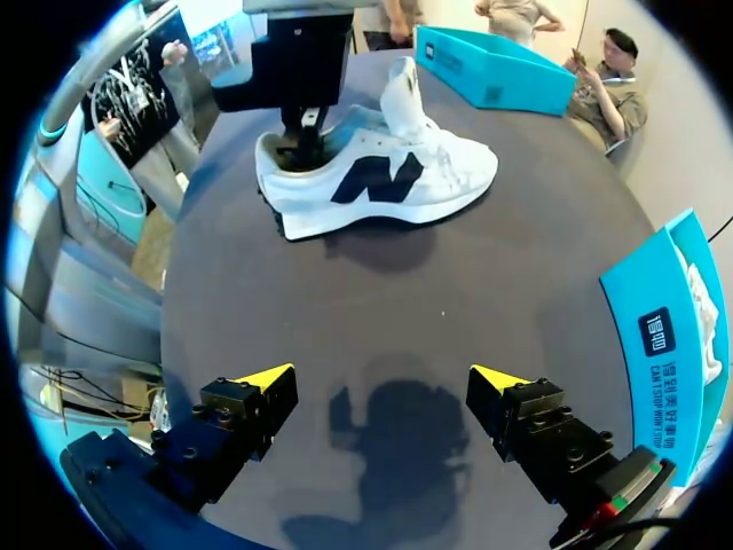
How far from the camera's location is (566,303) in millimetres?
232

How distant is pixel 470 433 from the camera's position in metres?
0.193

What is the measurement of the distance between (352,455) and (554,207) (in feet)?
1.361

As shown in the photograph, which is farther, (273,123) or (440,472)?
(273,123)

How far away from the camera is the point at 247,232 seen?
11.70 inches

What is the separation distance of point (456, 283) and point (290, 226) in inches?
7.88

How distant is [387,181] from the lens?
0.750 ft

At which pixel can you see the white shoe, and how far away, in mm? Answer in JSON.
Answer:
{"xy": [396, 172], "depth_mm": 224}

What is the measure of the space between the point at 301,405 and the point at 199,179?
1.579 feet

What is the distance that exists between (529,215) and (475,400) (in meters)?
0.281

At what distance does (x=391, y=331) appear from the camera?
237mm

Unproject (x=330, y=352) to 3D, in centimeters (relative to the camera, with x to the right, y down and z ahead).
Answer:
(-5.3, 7.1, 23.3)

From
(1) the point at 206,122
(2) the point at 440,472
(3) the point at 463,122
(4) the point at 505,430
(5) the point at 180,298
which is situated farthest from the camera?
(1) the point at 206,122

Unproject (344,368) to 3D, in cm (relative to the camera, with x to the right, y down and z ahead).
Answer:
(-3.8, 8.6, 22.6)

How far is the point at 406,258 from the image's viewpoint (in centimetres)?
26.6

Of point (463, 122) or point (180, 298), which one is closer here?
point (180, 298)

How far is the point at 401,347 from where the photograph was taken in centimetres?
23.0

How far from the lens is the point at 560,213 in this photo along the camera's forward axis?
279 millimetres
